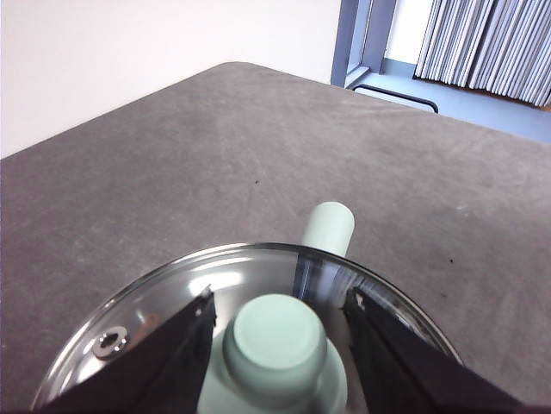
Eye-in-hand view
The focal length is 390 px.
vertical distance from gripper axis to the small mint-green knob seen at (277, 341) (tool frame)? -> down 0.004 m
How far does the small mint-green knob seen at (277, 341) sit to either side of the jaws? -> left 0.002 m
